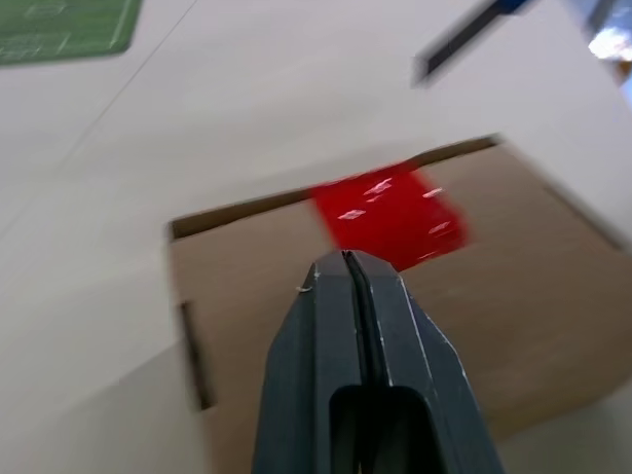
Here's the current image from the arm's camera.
Please determine whether the spot at (x=523, y=233) is closer to the camera than the spot at (x=560, y=355). Return a boolean.
False
how much further is the spot at (x=610, y=233) than the spot at (x=384, y=289) from the cam
In millimeters, please.
About 58 mm.
Of the spot at (x=108, y=34) and the spot at (x=360, y=299), which one is farther from the camera?
The spot at (x=108, y=34).
What's the camera's distance to the spot at (x=236, y=239) in millimeters?
About 138 mm.
